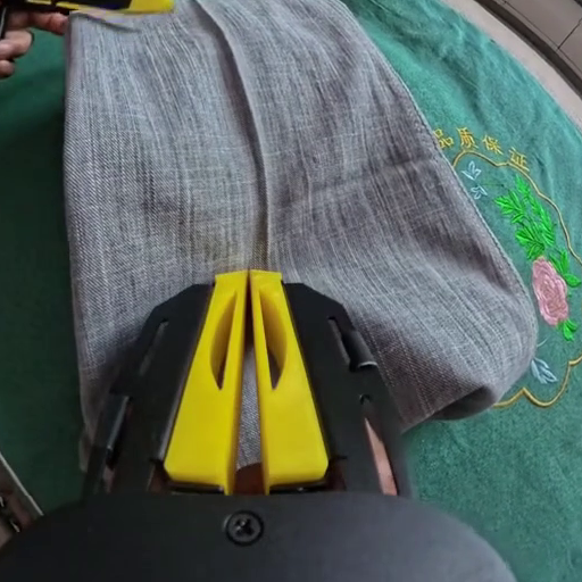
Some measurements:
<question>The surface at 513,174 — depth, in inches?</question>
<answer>Roughly 17.0in.</answer>
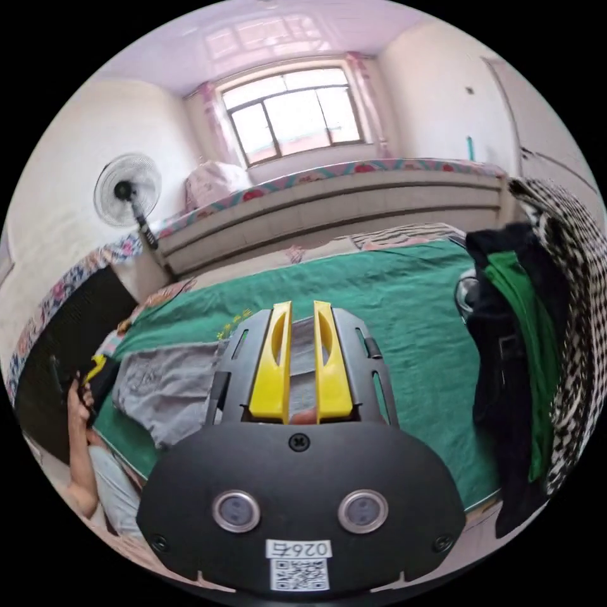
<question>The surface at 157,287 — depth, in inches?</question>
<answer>Roughly 72.3in.</answer>
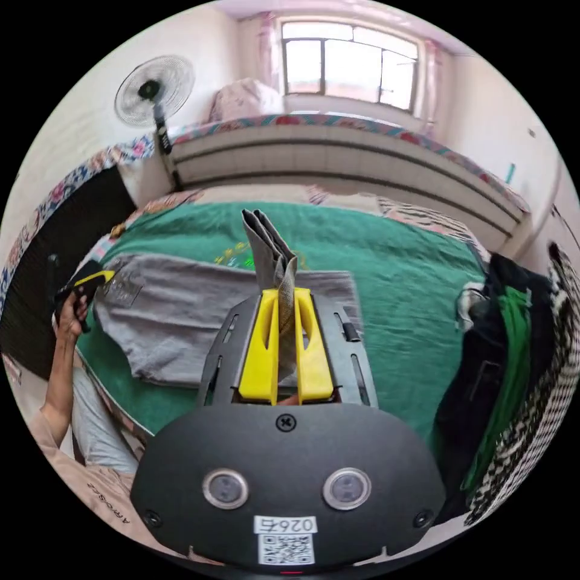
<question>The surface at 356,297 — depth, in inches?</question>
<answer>Roughly 21.3in.</answer>
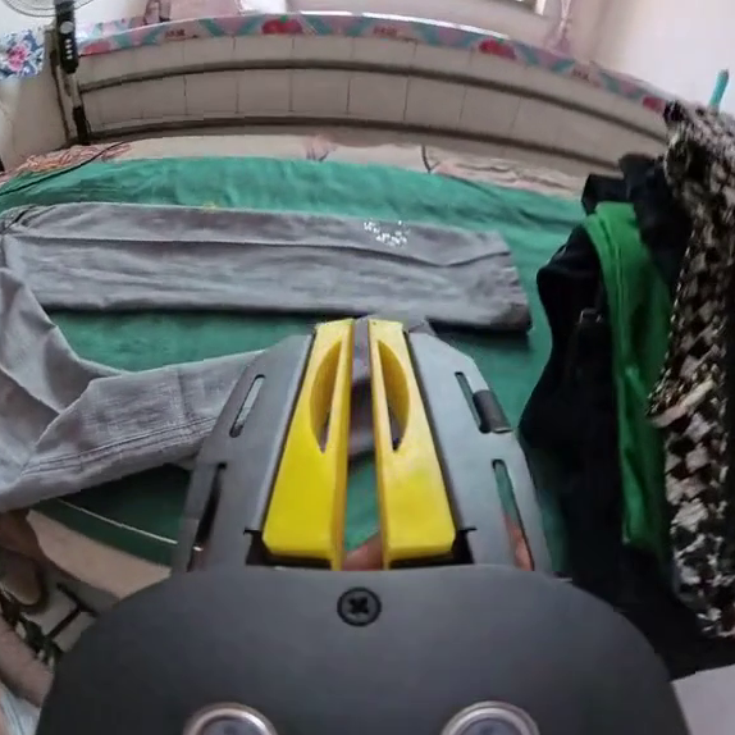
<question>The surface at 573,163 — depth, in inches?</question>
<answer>Roughly 83.6in.</answer>
